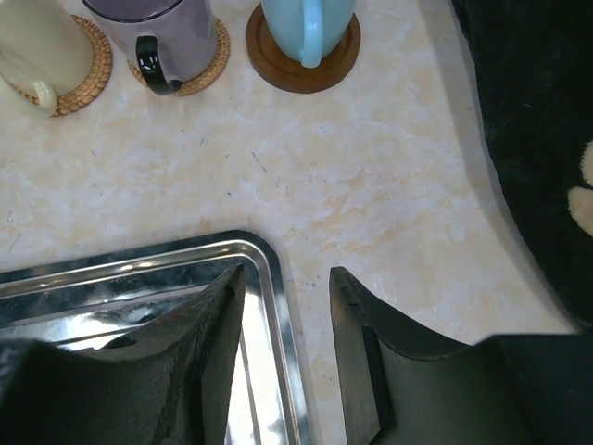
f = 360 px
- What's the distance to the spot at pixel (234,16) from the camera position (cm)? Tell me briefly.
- About 35.6 cm.
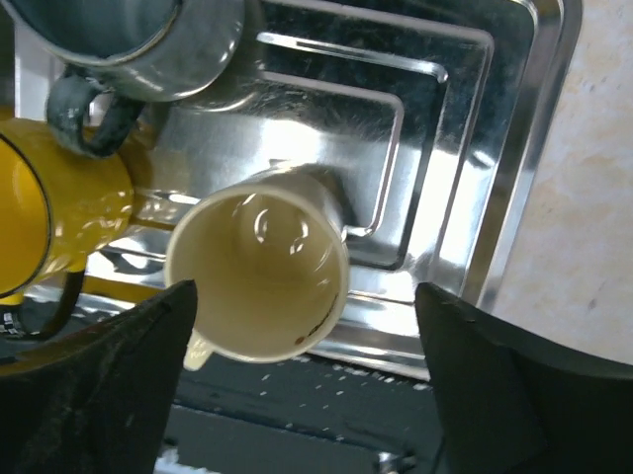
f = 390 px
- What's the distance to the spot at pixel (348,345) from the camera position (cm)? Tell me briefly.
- About 27.5 cm.
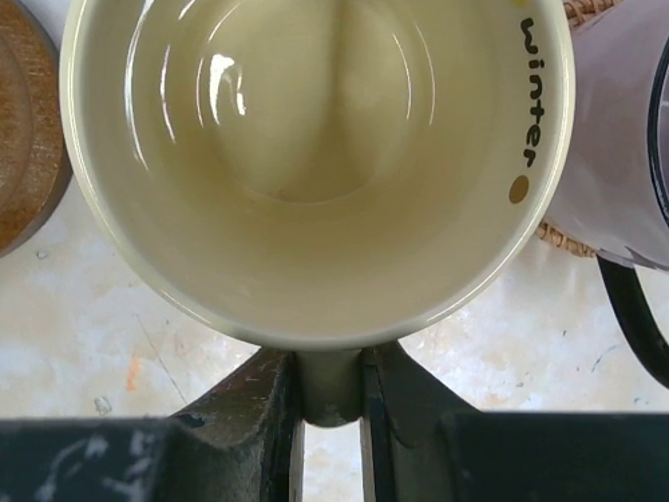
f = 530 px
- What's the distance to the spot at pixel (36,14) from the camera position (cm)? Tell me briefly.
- About 17.8 cm.
